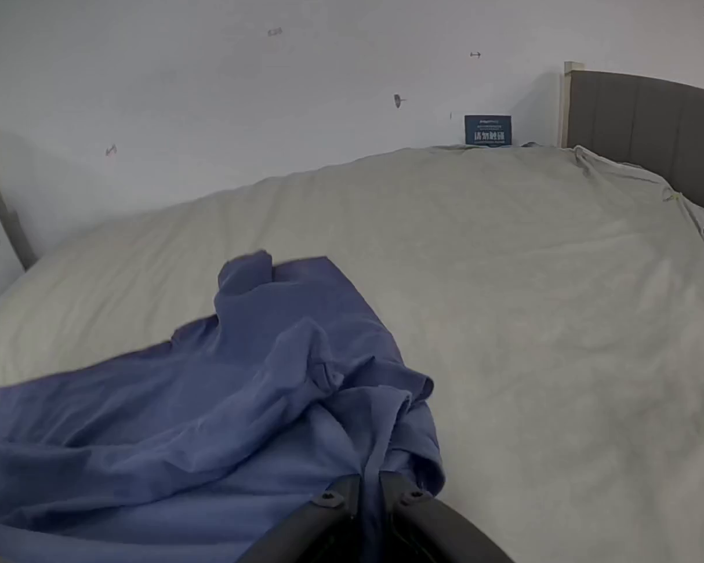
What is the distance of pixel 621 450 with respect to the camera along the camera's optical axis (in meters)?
0.156

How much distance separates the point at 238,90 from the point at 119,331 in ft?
2.759

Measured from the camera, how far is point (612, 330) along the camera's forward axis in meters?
0.250

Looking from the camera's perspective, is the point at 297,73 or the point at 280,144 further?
the point at 280,144

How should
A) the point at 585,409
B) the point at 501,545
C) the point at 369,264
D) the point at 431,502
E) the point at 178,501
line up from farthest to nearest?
the point at 369,264 → the point at 585,409 → the point at 178,501 → the point at 501,545 → the point at 431,502

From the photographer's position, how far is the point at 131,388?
247mm

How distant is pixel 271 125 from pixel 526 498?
42.64 inches

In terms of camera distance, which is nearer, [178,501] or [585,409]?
[178,501]

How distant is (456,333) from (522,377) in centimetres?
7.2

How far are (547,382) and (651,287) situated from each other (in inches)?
9.03

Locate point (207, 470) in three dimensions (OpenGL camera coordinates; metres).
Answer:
(-0.086, -0.105, -0.158)

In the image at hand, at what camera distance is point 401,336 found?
288 mm

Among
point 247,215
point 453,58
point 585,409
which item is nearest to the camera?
point 585,409

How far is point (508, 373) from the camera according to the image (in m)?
0.235

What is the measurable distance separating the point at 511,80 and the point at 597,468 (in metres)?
1.179

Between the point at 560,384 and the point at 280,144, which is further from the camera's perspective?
the point at 280,144

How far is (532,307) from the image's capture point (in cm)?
29.4

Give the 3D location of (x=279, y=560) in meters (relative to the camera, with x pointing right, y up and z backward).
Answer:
(-0.017, -0.057, -0.051)

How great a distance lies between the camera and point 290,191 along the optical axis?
0.761m

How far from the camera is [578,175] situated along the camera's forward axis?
62.4cm

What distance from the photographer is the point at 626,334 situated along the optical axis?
0.243 meters

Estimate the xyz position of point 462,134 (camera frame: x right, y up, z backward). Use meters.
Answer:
(0.359, 0.507, -1.015)

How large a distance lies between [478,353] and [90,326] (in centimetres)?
51.6
